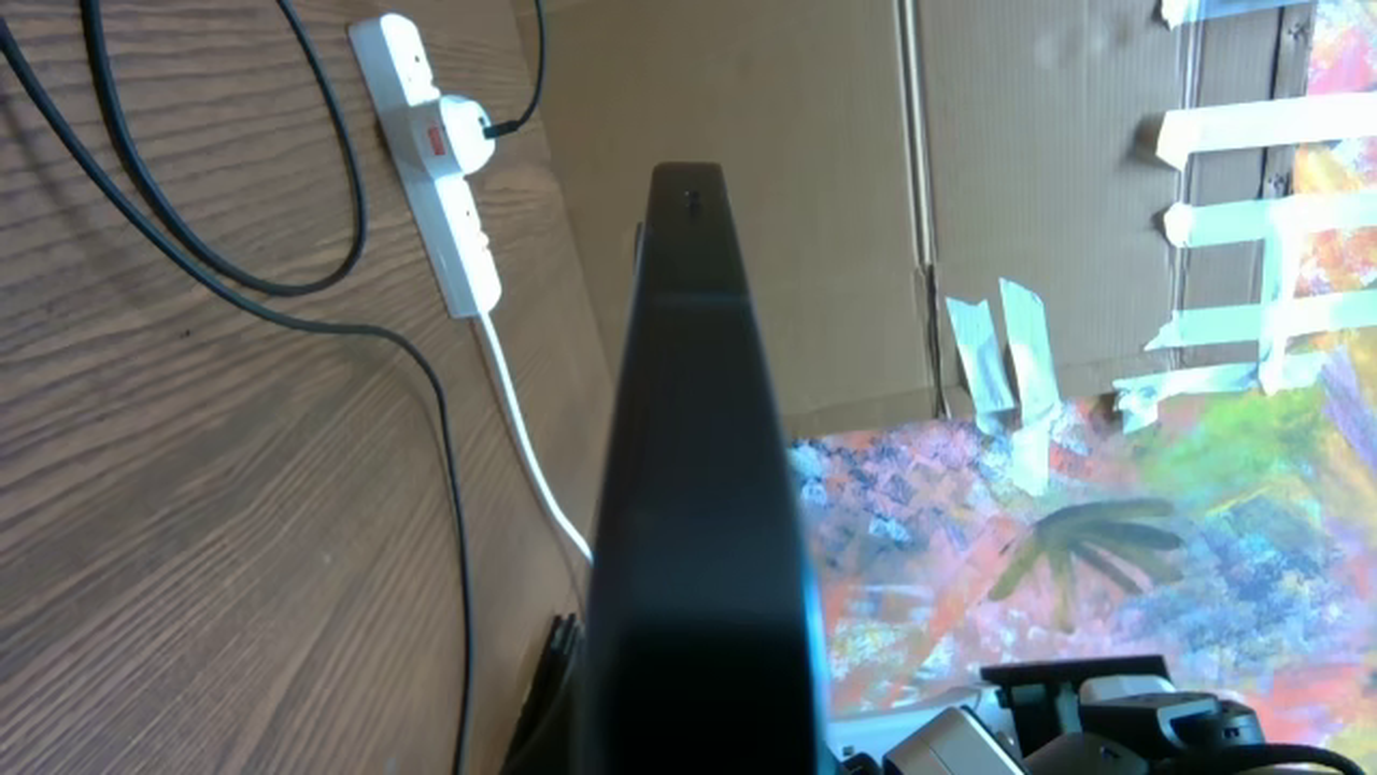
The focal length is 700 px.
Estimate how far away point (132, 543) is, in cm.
24.7
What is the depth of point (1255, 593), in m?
1.080
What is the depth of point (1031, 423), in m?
0.983
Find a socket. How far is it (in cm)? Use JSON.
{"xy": [433, 121], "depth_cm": 45.1}
